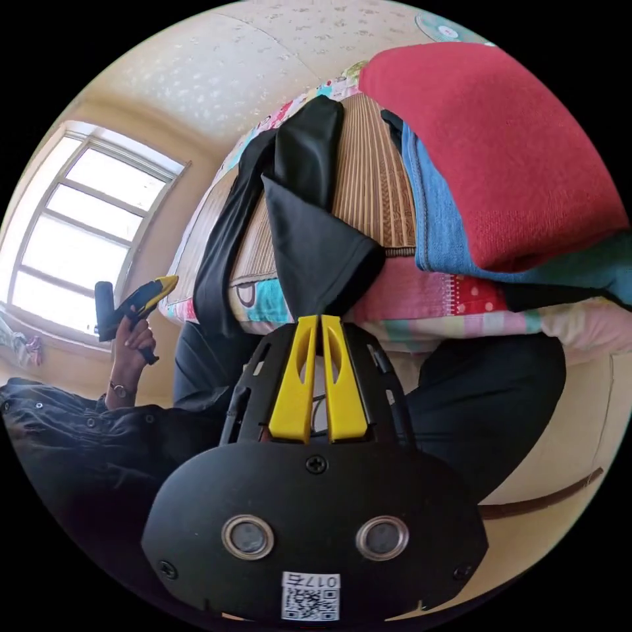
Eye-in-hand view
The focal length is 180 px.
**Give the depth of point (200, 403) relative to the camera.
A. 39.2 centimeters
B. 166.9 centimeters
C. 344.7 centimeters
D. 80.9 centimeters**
A

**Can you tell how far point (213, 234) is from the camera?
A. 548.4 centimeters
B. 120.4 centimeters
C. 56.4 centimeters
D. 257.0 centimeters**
C

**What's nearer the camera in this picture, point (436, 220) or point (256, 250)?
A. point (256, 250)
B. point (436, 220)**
B

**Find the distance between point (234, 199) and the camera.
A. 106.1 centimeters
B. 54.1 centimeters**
B

